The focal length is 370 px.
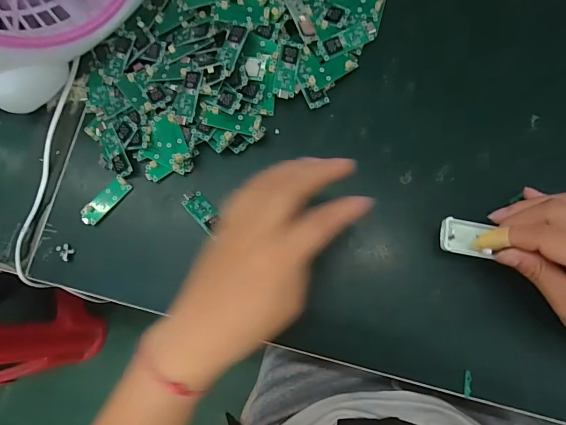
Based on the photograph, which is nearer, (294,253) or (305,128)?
(294,253)

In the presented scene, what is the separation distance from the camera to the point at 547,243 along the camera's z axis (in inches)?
8.96

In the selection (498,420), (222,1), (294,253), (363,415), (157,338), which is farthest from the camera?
(498,420)

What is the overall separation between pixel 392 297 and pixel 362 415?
128mm

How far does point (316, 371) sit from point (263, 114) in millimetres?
285

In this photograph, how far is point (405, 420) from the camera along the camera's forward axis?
0.339m

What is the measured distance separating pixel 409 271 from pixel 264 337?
14.8 centimetres

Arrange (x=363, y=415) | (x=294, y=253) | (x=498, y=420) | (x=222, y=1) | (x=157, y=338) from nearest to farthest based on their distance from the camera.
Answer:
(x=294, y=253) < (x=157, y=338) < (x=222, y=1) < (x=363, y=415) < (x=498, y=420)

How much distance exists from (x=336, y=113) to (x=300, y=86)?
0.128 ft

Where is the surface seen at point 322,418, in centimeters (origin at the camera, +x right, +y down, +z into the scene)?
(3.9, 20.3, 36.3)

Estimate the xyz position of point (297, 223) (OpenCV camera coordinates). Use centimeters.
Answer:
(0.9, 0.7, 21.4)

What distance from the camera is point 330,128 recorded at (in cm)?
32.5

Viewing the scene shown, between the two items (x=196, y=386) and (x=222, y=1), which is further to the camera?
(x=222, y=1)

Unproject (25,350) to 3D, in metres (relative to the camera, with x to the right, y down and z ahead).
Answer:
(-0.617, 0.330, 0.881)

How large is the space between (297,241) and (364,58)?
0.205 m

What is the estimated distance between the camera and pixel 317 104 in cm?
32.3

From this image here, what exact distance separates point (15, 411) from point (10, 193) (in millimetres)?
1108

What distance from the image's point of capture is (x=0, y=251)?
33.3cm

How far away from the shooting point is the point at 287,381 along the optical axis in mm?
424

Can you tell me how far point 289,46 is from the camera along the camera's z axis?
1.050 ft

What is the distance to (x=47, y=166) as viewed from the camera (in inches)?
13.53

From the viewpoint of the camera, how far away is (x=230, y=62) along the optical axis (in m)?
0.312

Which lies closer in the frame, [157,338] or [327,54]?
[157,338]
